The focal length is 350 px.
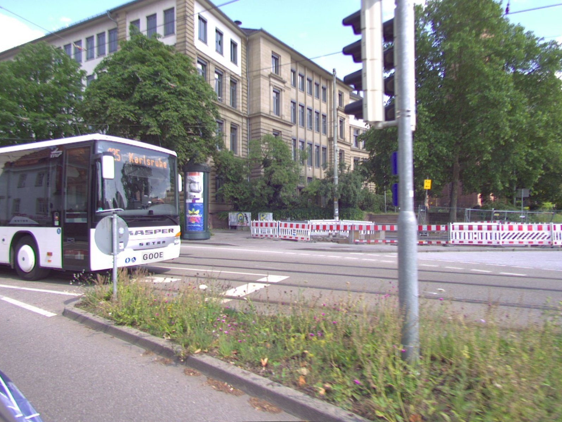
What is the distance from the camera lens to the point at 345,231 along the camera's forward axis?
2206 cm

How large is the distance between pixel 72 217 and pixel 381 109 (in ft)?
23.9

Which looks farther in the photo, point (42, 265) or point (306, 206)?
point (306, 206)

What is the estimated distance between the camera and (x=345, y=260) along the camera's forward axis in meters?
10.8

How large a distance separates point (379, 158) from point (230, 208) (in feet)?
48.6

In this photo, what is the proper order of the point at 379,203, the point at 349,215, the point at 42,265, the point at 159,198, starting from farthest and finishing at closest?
the point at 379,203 > the point at 349,215 > the point at 159,198 > the point at 42,265

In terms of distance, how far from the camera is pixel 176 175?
9.22 metres

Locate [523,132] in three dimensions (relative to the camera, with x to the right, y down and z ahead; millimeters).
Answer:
(19156, -6009, 27648)

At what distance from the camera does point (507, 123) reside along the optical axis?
24.7 meters

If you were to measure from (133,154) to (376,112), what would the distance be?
6263 mm

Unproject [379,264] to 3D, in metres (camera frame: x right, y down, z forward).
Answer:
(2.79, 1.46, 9.90)

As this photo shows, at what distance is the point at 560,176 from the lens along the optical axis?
34.9 m

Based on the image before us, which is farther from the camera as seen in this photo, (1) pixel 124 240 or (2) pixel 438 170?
(2) pixel 438 170

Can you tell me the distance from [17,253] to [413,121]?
8842 millimetres

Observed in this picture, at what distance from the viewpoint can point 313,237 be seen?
2268cm

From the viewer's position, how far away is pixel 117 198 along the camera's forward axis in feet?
29.5

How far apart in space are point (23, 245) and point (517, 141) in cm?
3225

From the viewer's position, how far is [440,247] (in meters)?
15.5

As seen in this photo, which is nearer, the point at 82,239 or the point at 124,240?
the point at 124,240

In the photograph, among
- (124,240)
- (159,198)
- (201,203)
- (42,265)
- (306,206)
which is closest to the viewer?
(124,240)

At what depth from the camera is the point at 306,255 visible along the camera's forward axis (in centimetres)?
1257

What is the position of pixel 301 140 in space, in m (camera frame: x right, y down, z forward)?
(2.49, -8.33, 42.49)

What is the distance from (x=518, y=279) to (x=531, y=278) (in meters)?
0.34
